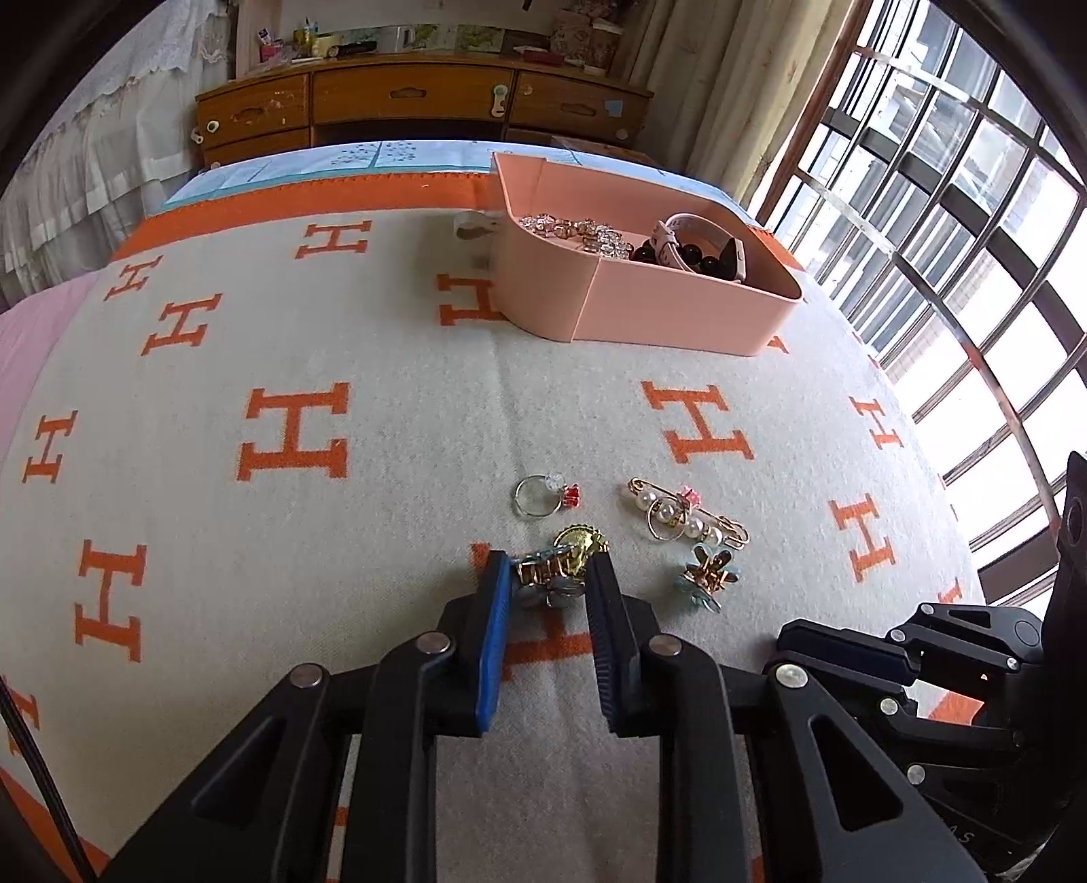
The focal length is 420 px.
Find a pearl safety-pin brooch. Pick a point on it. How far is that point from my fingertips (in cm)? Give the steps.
Where the fingertips would meet: at (540, 569), depth ~ 13.1 cm
Pearl safety-pin brooch: at (680, 517), depth ~ 14.7 cm
Forward = object depth - fingertip depth = 14.7 - 13.1 = 1.6 cm
Right of the fingertips ~ 5.2 cm
Down from the fingertips ~ -1.4 cm
Straight-line distance = sqrt(forward**2 + right**2 + down**2) = sqrt(1.6**2 + 5.2**2 + (-1.4)**2) = 5.6 cm
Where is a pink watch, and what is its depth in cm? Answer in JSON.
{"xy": [670, 245], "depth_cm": 21.4}
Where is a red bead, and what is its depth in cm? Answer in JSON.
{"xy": [572, 496], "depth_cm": 14.6}
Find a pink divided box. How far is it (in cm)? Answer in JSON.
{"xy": [646, 306], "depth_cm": 18.0}
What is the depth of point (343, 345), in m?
0.166
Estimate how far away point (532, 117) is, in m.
0.769
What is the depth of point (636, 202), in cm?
24.9
